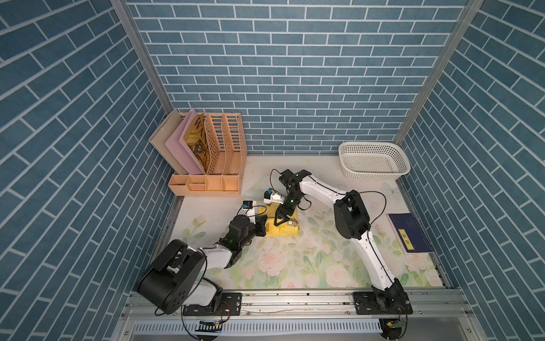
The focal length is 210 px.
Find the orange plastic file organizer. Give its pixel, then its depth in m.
(226, 174), 1.088 m
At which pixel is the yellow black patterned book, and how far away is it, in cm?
(196, 137), 100.6 cm
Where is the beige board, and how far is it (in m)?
(158, 139), 0.883 m
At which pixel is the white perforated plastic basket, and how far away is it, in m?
(360, 161), 1.200 m
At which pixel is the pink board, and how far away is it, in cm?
(178, 144), 87.2 cm
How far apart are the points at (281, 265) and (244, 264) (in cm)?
15.0
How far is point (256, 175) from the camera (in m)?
1.132
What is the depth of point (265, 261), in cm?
85.1
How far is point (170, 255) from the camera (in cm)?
46.6
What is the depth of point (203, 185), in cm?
102.0
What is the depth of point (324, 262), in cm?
85.1
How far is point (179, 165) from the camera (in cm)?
97.4
